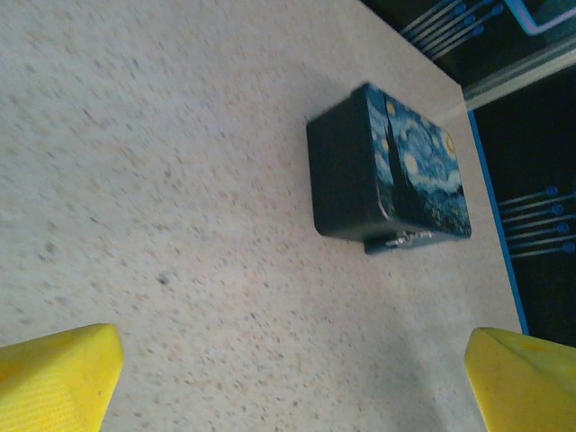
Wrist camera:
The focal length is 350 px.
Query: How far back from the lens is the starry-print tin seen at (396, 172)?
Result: 302 millimeters
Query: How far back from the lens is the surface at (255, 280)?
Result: 267 millimeters
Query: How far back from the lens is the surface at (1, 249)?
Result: 172 millimeters
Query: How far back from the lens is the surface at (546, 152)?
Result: 685 millimeters
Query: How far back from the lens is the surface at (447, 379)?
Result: 412 millimeters
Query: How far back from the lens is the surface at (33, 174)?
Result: 189 millimeters
